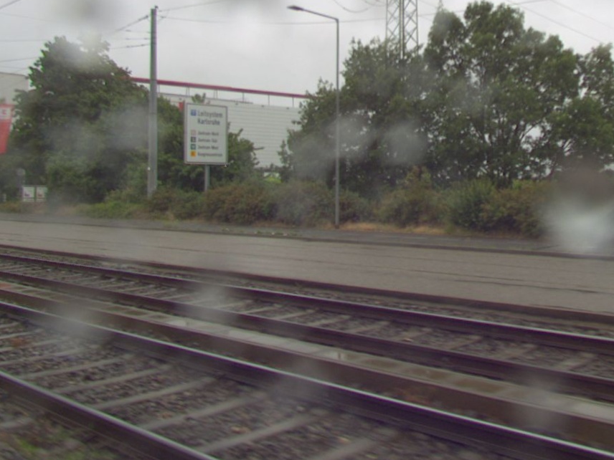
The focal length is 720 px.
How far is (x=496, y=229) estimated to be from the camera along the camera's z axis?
24195 millimetres

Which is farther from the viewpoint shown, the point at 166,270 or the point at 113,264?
the point at 113,264

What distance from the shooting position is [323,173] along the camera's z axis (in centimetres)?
3621

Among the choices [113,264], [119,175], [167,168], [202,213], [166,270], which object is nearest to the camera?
[166,270]

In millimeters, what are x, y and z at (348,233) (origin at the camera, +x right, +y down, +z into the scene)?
(1668, 151, 28517)

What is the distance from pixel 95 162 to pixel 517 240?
37.4 metres

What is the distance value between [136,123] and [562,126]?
3154 centimetres

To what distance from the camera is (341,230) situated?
29.8 m

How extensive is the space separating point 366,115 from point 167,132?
13271mm

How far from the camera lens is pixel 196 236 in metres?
31.0

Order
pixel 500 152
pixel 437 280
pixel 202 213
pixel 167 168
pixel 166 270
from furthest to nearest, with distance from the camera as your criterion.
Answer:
pixel 167 168 > pixel 202 213 > pixel 500 152 > pixel 166 270 > pixel 437 280

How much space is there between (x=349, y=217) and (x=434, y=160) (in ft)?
24.6

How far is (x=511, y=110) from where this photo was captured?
3247cm

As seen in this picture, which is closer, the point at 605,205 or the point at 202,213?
the point at 605,205

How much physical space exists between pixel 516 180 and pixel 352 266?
15.9 m

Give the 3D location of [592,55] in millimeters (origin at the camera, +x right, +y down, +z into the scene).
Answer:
(14393, -8535, 34361)

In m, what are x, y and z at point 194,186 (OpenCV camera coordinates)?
(-6.96, -2.70, 45.68)

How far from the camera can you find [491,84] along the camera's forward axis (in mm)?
34776

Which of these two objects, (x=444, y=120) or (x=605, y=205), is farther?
(x=444, y=120)

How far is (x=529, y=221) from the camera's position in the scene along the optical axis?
2285 cm

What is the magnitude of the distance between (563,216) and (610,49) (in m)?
14.8

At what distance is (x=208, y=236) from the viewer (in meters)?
30.3

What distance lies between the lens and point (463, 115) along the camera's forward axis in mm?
30557
